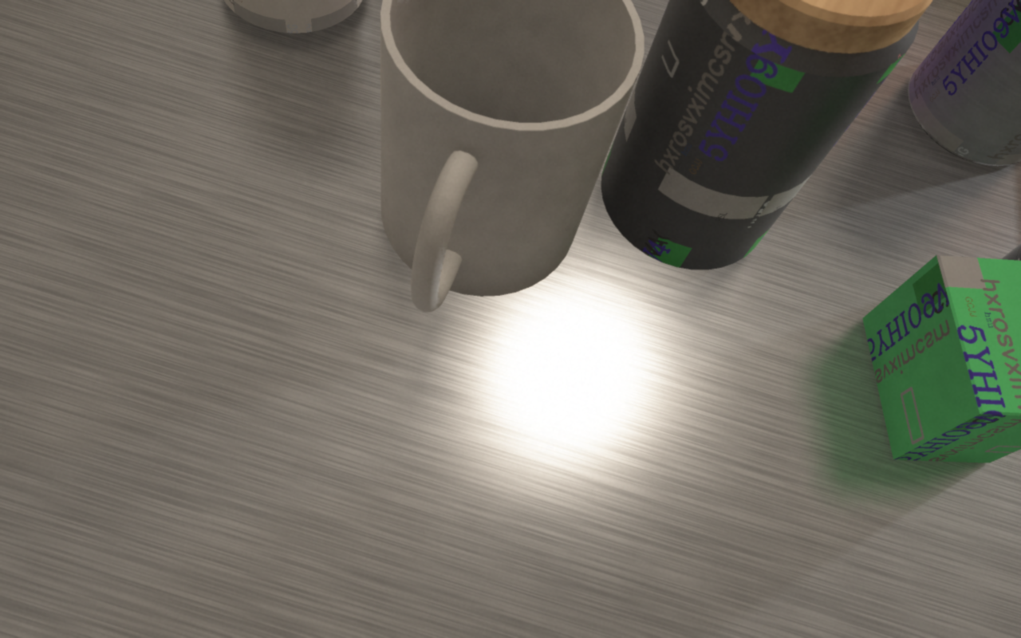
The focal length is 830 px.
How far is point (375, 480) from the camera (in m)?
0.32
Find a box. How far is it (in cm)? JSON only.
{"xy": [951, 360], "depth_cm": 31.6}
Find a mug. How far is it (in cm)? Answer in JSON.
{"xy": [500, 158], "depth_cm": 27.2}
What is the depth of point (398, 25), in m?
0.30
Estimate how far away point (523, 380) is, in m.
0.34
